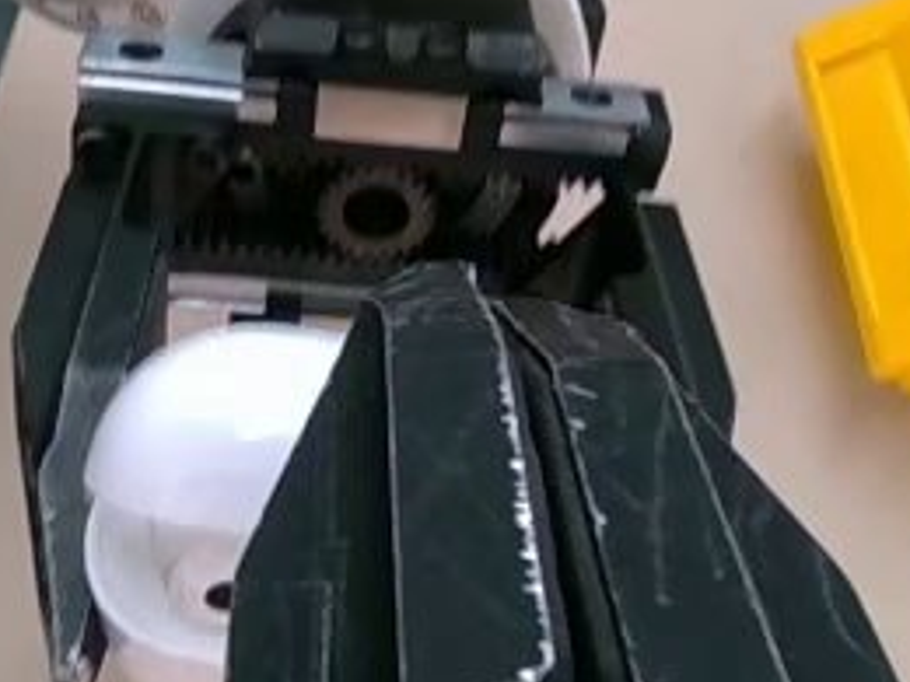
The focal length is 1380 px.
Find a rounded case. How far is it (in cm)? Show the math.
Location: (173, 452)
Edges: (124, 674), (238, 325)
Span in the image = √((238 - 124)² + (674 - 325)²) = 367 px
Actual span ≈ 3.6 cm
Distance from the camera = focal length × actual span / span in the image = 1380 × 3.6 / 367 = 13.5 cm
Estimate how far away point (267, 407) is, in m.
0.13
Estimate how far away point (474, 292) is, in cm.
8.1
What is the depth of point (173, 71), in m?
0.17
